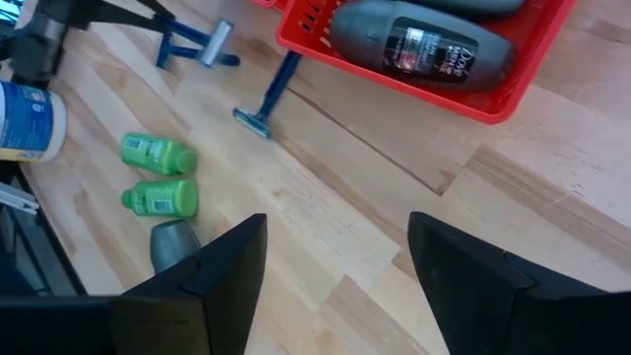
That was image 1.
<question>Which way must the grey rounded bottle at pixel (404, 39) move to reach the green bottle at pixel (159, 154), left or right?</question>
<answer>Left.</answer>
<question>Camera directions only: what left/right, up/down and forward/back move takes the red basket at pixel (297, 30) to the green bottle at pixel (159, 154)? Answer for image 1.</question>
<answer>Left by 141 mm, then down by 79 mm, then forward by 95 mm.</answer>
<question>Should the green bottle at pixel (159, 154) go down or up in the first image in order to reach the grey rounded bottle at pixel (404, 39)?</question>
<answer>Up.</answer>
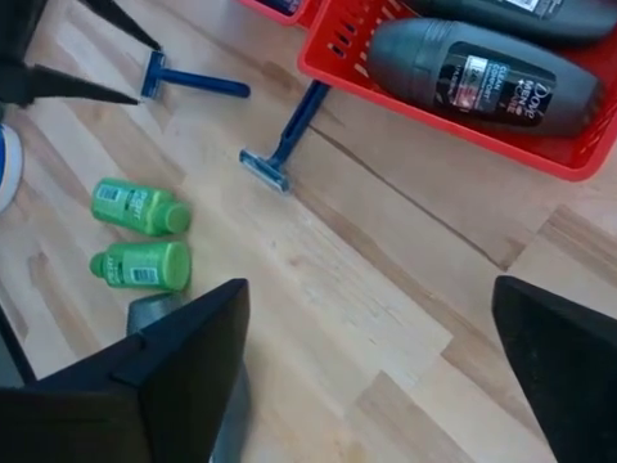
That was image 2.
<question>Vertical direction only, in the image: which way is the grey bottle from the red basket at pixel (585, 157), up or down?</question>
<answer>Up.</answer>
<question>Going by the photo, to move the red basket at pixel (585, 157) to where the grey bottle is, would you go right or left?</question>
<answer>Left.</answer>
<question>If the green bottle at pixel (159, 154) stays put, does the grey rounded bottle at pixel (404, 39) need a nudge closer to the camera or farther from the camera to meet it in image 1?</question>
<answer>Farther.</answer>
